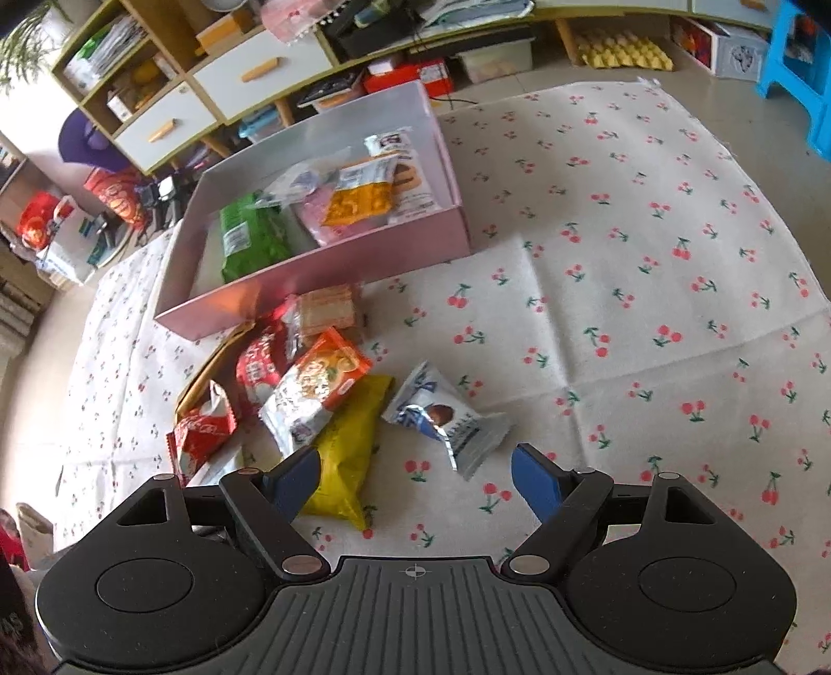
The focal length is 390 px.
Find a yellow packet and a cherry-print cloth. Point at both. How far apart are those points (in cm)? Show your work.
Yellow packet: pixel (348, 447), depth: about 19.8 cm
Cherry-print cloth: pixel (649, 286), depth: about 19.9 cm
Gap in the image plane: about 19.6 cm
Depth gap = 19.9 - 19.8 = 0.1 cm
Straight-line distance = sqrt(gap in the image plane^2 + depth gap^2) = sqrt(19.6^2 + 0.1^2) = 19.6 cm
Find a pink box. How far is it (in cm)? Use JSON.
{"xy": [322, 281], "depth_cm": 25.4}
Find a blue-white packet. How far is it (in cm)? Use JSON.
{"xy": [447, 416], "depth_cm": 18.9}
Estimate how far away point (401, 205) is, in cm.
24.7
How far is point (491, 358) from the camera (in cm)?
21.4
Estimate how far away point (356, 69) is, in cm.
86.3
